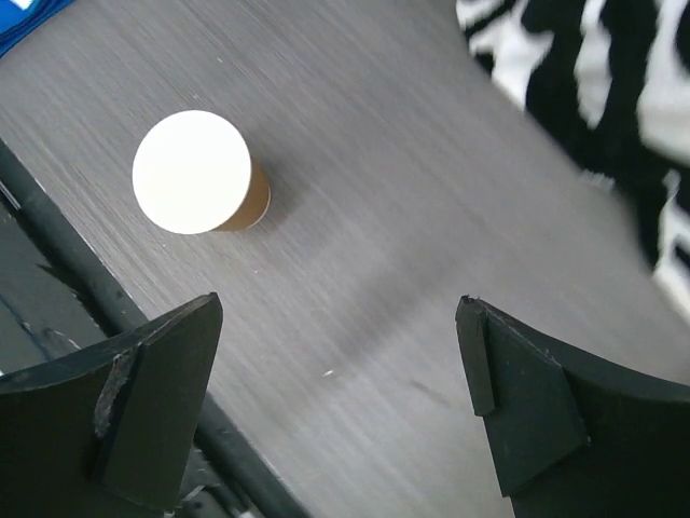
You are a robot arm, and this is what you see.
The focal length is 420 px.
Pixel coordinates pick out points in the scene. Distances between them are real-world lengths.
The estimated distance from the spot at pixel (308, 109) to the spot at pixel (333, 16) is 0.089 m.
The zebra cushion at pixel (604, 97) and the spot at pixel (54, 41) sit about 0.505 m from each other.
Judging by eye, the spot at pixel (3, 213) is 0.417 m from the camera.
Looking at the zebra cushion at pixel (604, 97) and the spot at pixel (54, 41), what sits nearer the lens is the zebra cushion at pixel (604, 97).
